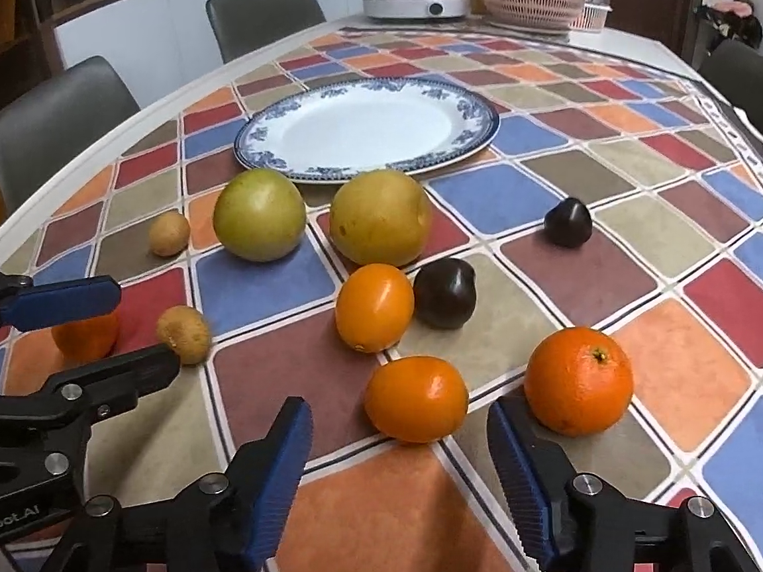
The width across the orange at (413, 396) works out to 4 cm.
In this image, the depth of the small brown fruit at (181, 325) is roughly 16 cm.
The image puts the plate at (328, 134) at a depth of 32 cm.
